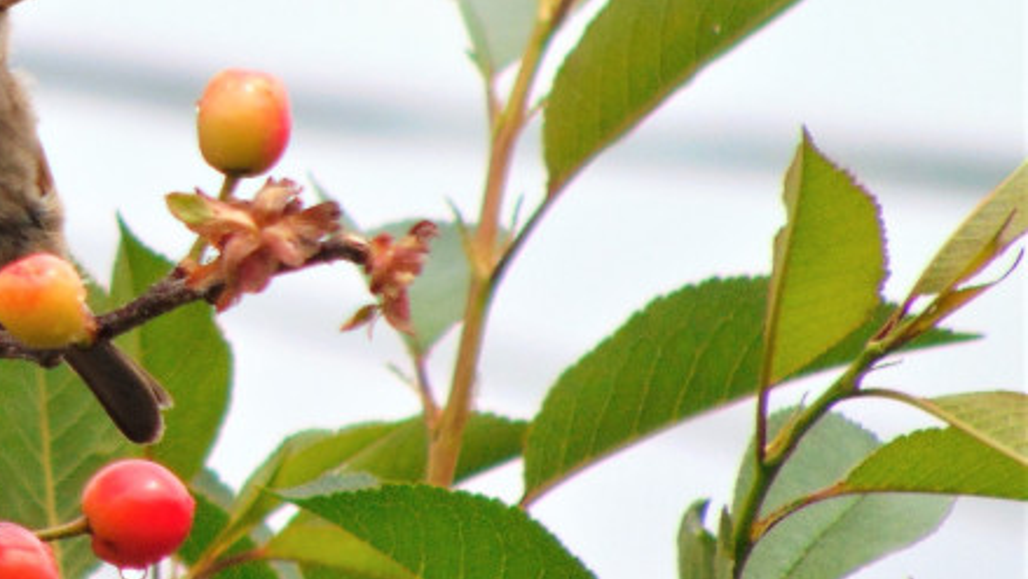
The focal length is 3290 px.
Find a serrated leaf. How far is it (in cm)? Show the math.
Location: (659, 373)
Opposite edges: (523, 448), (949, 336)
Span in the image = √((949 - 523)² + (448 - 336)²) = 440 px
Actual span ≈ 9.6 cm
Depth = focal length × actual span / span in the image = 3290 × 9.6 / 440 = 71.8 cm
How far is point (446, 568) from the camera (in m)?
0.642
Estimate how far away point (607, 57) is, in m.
0.732
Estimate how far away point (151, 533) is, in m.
0.560
